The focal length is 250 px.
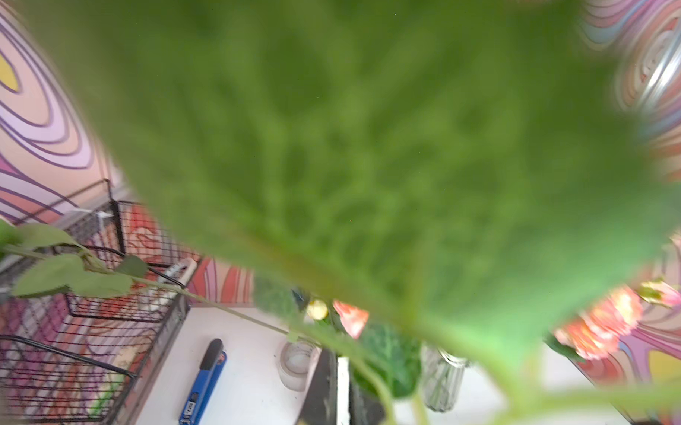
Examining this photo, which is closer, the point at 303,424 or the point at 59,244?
the point at 303,424

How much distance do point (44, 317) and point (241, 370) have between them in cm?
36.6

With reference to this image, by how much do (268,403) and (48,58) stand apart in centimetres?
63.5

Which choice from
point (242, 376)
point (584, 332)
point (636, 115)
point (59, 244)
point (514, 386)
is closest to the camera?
point (636, 115)

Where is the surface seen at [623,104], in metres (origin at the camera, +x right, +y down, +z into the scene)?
(0.055, -0.020, 0.048)

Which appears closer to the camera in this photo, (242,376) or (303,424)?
(303,424)

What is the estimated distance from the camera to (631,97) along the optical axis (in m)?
0.050

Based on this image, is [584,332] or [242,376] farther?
[242,376]

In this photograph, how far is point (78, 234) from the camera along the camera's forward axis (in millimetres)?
343

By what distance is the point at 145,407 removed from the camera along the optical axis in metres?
0.493

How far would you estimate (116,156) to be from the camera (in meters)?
0.060

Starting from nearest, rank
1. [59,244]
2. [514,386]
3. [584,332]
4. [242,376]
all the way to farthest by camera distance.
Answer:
[514,386] < [59,244] < [584,332] < [242,376]

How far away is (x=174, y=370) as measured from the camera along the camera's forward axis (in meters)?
0.559

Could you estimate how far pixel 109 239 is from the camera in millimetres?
404

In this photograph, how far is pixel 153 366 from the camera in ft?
1.924

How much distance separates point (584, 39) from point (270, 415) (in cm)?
65.2

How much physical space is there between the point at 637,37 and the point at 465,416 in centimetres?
91.5

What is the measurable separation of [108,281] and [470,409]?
71.4 centimetres

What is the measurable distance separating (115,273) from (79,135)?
0.237m

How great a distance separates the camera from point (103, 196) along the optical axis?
391 millimetres

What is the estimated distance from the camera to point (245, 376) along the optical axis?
568 mm

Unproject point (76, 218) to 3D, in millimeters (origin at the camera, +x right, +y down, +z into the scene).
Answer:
(-363, 7, 344)

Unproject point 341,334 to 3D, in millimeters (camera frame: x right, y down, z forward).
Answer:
(1, 40, 87)
